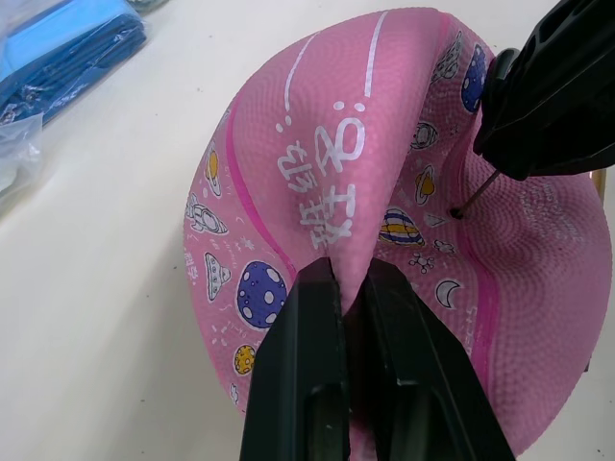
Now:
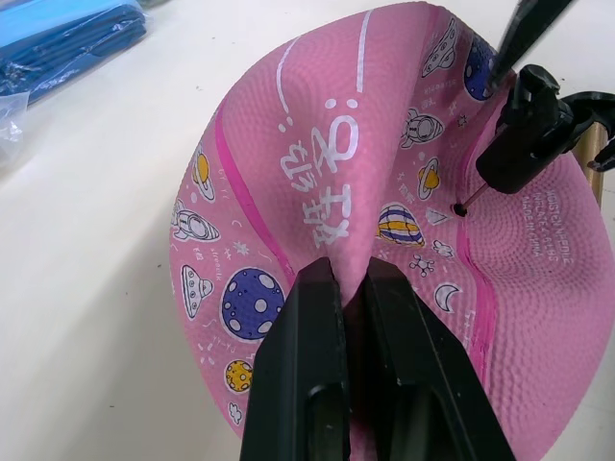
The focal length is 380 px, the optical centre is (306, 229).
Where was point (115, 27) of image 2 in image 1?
[116, 38]
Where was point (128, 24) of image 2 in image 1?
[128, 33]
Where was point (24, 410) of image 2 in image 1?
[71, 407]
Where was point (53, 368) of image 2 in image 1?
[91, 369]
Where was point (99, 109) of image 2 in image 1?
[109, 121]
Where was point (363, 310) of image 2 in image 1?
on the gripper
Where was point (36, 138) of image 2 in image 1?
[56, 155]
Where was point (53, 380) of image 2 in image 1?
[92, 380]
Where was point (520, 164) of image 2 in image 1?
moved
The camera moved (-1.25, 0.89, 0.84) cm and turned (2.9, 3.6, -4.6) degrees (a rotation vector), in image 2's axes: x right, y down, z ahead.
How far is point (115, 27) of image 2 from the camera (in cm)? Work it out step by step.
Same point in image 1: (116, 38)
Lens distortion: small
Corrected for the turn = (116, 38) rotated by (-2.9, -3.6, 4.6) degrees = (106, 40)
Parallax in y = 40 - 27 = 13 px
Pixels from centre = 40 - 229 = -189 px
Depth = (focal length · move down - pixels from centre · move ahead) / parallax = (380 · 0.89 - (-189) · 0.84) / 13 = (338.2 - (-158.76)) / 13 = 496.96 / 13 = 38.2 cm
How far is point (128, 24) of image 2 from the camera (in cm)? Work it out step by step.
Same point in image 1: (128, 33)
Lens distortion: small
Corrected for the turn = (128, 33) rotated by (-2.9, -3.6, 4.6) degrees = (119, 37)
Parallax in y = 37 - 24 = 13 px
Pixels from centre = 37 - 229 = -192 px
Depth = (focal length · move down - pixels from centre · move ahead) / parallax = (380 · 0.89 - (-192) · 0.84) / 13 = (338.2 - (-161.28)) / 13 = 499.48 / 13 = 38.4 cm
